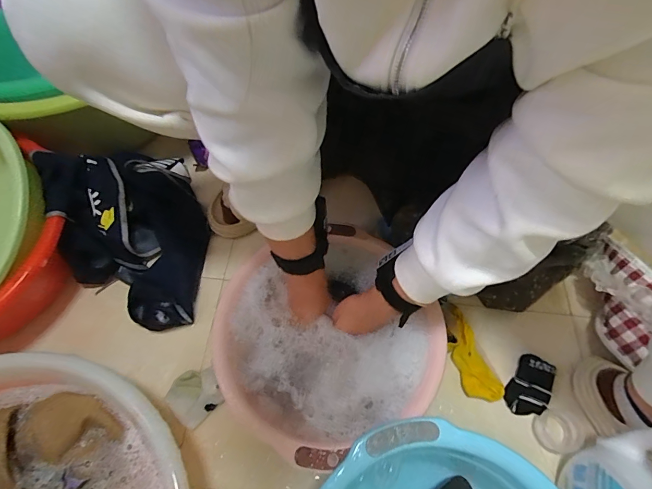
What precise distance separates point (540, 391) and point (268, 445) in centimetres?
39.5

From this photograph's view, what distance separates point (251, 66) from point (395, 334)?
35.7cm

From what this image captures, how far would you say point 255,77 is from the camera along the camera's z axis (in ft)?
0.881

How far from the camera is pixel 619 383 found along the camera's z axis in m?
0.482

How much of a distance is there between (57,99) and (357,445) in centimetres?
59.8

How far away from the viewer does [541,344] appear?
585 millimetres

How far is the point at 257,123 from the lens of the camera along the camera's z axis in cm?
29.2

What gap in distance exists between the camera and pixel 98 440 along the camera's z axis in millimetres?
413

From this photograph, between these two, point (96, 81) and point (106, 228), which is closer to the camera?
point (96, 81)

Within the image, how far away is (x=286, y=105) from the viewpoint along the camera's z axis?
0.293m

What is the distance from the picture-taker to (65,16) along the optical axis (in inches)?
10.90

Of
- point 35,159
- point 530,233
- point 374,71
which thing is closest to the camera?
point 374,71

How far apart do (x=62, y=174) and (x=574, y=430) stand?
2.620 ft

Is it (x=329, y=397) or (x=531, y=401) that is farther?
(x=531, y=401)

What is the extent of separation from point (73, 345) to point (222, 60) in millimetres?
503

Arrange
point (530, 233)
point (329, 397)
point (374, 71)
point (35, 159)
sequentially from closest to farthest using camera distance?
point (374, 71), point (530, 233), point (329, 397), point (35, 159)

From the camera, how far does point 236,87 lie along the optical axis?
0.266m

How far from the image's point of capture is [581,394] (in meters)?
0.534

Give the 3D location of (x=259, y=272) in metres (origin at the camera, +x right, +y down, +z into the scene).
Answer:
(-0.093, 0.040, 0.513)

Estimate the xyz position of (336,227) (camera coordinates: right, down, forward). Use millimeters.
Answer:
(15, -26, 551)

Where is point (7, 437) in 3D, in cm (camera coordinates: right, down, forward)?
(-34.5, 20.9, 39.7)

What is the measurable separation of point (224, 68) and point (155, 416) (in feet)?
1.183

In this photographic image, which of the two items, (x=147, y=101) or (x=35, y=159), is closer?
(x=147, y=101)
